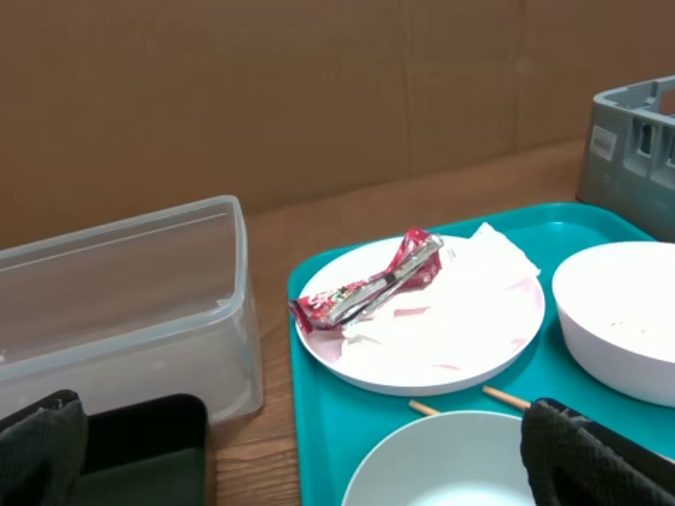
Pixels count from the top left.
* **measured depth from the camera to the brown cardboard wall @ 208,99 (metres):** 0.54
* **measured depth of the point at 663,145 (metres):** 0.38
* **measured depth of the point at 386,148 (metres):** 0.60
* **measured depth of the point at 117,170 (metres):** 0.57
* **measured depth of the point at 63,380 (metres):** 0.25
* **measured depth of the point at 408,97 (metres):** 0.57
